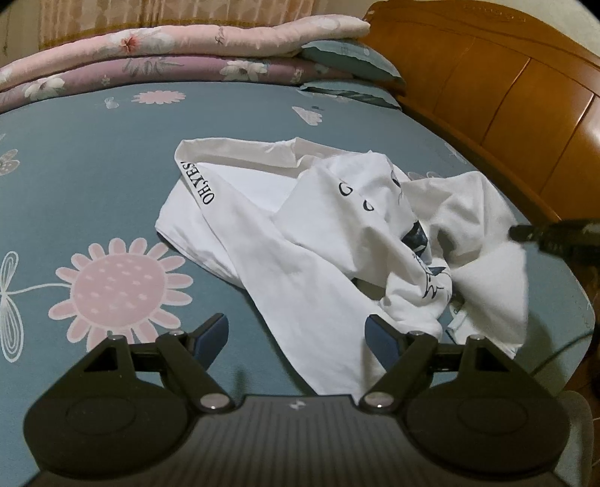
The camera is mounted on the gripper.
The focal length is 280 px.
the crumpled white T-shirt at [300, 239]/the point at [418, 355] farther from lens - The crumpled white T-shirt at [300, 239].
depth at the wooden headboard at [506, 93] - 0.566 m.
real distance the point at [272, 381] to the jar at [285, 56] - Not in this picture.
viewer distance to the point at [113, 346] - 0.077 m.
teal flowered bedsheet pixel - [93, 180]
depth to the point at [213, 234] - 0.283 m.
